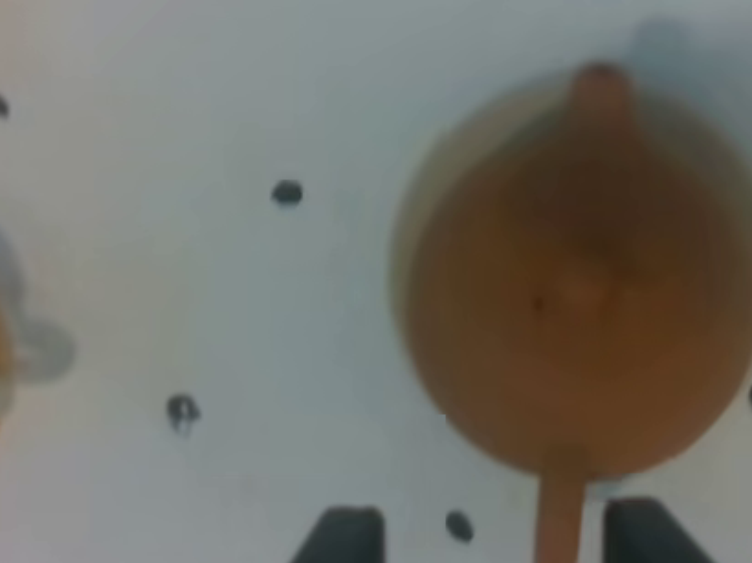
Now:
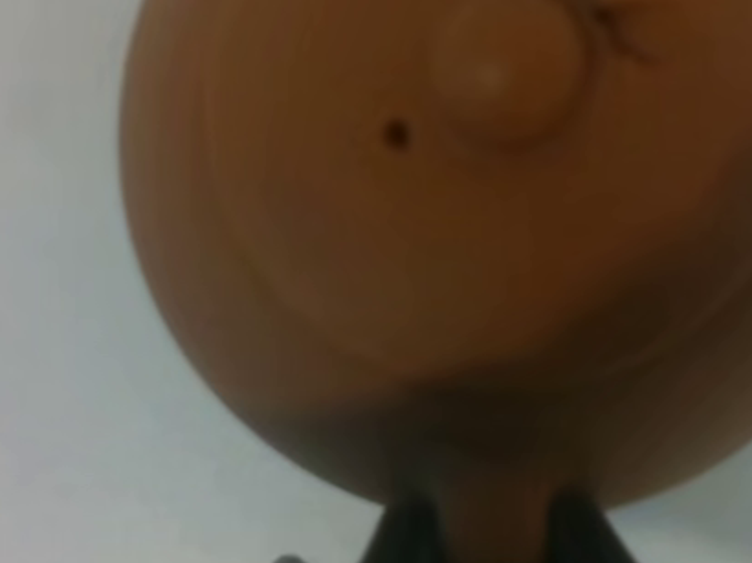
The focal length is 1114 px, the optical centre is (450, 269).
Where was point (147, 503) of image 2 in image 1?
[380, 478]
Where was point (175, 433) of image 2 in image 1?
[396, 440]
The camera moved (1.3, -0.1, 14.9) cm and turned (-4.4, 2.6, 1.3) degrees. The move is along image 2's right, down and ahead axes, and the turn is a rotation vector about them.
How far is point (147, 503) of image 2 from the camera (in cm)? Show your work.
Match in image 1: (380, 478)
Lens distortion: small
With the camera's turn undone = (380, 478) rotated by (4.4, -2.6, -1.3) degrees = (334, 393)
Disparity in x = 334 − 147 = 187 px
Pixels from centre = 334 − 450 = -116 px
Depth = (focal length × move right − pixels from centre × move ahead) / disparity = (1114 × 1.3 − (-116) × 14.9) / 187 = (1448.2 − (-1728.4)) / 187 = 3176.6 / 187 = 17.0 cm
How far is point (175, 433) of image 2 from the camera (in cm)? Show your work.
Match in image 1: (396, 440)
Lens distortion: small
With the camera's turn undone = (396, 440) rotated by (4.4, -2.6, -1.3) degrees = (349, 355)
Disparity in x = 349 − 175 = 174 px
Pixels from centre = 349 − 450 = -101 px
Depth = (focal length × move right − pixels from centre × move ahead) / disparity = (1114 × 1.3 − (-101) × 14.9) / 174 = (1448.2 − (-1504.9)) / 174 = 2953.1 / 174 = 17.0 cm
